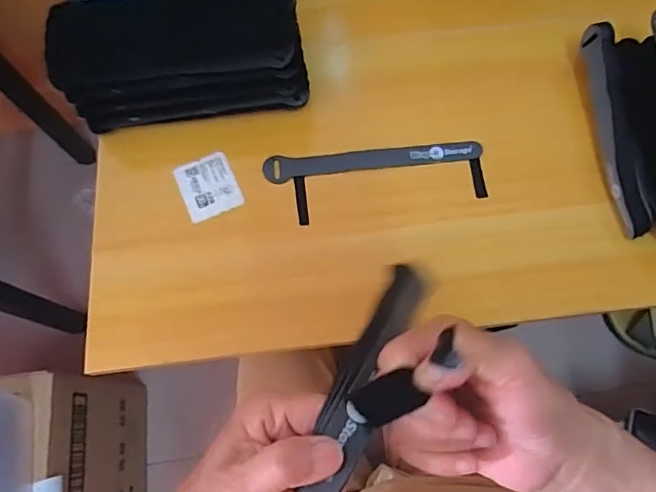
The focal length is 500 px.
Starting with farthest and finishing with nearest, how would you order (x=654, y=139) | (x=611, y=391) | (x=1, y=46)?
(x=611, y=391) → (x=1, y=46) → (x=654, y=139)

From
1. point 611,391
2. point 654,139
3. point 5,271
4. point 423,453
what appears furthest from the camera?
point 5,271

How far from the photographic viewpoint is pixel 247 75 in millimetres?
438

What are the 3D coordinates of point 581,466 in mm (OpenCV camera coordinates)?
(120, 104, 229)

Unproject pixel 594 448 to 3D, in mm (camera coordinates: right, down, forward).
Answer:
(126, 96, 230)

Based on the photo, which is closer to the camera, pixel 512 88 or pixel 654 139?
pixel 654 139

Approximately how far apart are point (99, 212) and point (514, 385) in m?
0.386

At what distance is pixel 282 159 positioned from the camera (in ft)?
1.527

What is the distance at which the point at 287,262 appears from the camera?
435 millimetres

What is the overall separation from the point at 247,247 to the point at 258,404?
211 millimetres

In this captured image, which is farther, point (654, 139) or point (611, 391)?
point (611, 391)

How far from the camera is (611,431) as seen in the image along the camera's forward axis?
0.236 m

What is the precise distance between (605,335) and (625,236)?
0.523 metres

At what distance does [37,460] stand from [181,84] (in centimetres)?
47.3

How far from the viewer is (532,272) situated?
0.414 meters

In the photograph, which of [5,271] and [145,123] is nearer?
[145,123]

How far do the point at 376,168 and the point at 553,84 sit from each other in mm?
196

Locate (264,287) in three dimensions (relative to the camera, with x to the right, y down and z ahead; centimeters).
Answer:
(-5.3, 3.5, 42.6)

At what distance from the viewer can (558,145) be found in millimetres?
455

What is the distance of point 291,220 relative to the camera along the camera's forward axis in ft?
1.465

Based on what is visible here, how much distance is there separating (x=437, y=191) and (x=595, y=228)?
0.142 m

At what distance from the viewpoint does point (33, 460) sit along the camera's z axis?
0.600m

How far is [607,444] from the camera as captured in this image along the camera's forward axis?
23.3 centimetres
